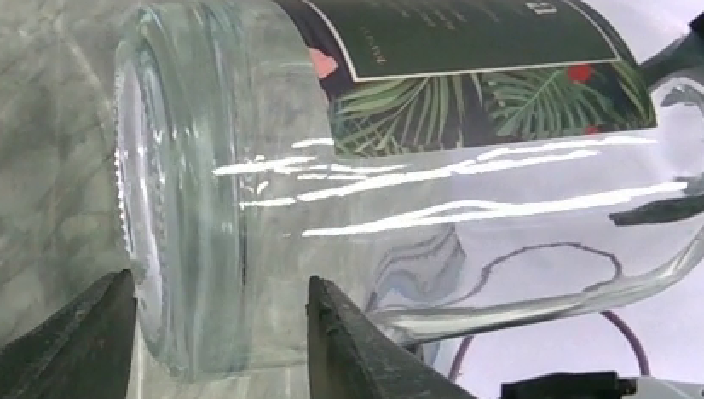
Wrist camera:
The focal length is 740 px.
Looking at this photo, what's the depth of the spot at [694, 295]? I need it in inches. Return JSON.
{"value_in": 28.0}
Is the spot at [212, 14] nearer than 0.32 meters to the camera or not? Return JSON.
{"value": true}
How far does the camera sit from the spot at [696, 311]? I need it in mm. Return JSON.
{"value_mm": 715}
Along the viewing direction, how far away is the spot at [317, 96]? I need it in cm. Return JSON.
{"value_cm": 14.9}
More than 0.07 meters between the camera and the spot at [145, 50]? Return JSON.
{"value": true}
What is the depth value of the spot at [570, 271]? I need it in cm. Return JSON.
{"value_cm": 18.3}
